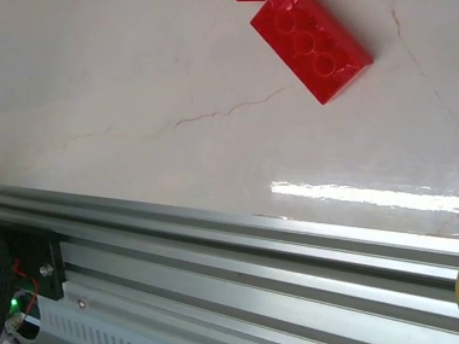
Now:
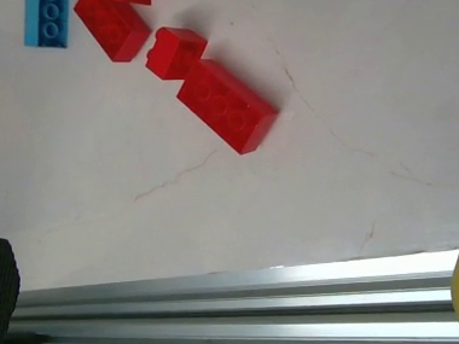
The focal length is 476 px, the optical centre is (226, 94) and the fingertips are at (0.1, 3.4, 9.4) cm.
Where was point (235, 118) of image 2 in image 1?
[322, 61]
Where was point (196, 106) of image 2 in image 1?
[273, 38]
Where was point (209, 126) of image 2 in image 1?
[287, 64]
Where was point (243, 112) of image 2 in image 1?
[333, 57]
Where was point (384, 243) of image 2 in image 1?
out of view
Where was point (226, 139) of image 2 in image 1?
[306, 83]
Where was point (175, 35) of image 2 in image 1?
out of view
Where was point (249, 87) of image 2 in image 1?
[342, 25]
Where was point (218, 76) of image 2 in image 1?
[307, 8]
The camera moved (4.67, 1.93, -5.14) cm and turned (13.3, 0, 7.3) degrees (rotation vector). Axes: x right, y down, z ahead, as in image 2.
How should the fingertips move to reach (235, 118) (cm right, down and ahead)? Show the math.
In image 1: (322, 61)
Lens distortion: small
With the camera's turn undone = (322, 61) rotated by (-13.3, 0, -7.3) degrees = (325, 160)
Shift in x = 325 - 235 = 90 px
Pixels from centre = 325 - 226 = 99 px
Depth = (focal length * move right - pixels from centre * move ahead) / shift = (476 * 4.67 - 99 * (-5.14)) / 90 = (2222.92 - (-508.86)) / 90 = 2731.78 / 90 = 30.4 cm
Right of the camera = (x - centre x) * depth / focal length = (235 - 226) * 30.4 / 476 = 0.6 cm
Down from the camera = (y - centre y) * depth / focal length = (118 - 94) * 30.4 / 476 = 1.5 cm
From the fingertips = (right, down, depth) - fingertips = (0.6, 1.5, 30.4) - (0.1, 3.4, 9.4) = (0.5, -1.9, 21.0) cm
Is that point where the fingertips would close? no
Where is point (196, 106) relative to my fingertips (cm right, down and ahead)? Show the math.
In image 1: (273, 38)
Lens distortion: small
With the camera's turn undone = (273, 38) rotated by (-13.3, 0, -7.3) degrees = (272, 143)
Shift in x = 272 - 196 = 76 px
Pixels from centre = 272 - 226 = 46 px
Depth = (focal length * move right - pixels from centre * move ahead) / shift = (476 * 4.67 - 46 * (-5.14)) / 76 = (2222.92 - (-236.44)) / 76 = 2459.36 / 76 = 32.4 cm
Right of the camera = (x - centre x) * depth / focal length = (196 - 226) * 32.4 / 476 = -2.0 cm
Down from the camera = (y - centre y) * depth / focal length = (106 - 94) * 32.4 / 476 = 0.8 cm
From the fingertips = (right, down, depth) - fingertips = (-2.0, 0.8, 32.4) - (0.1, 3.4, 9.4) = (-2.1, -2.6, 23.0) cm
Is that point where the fingertips would close? no
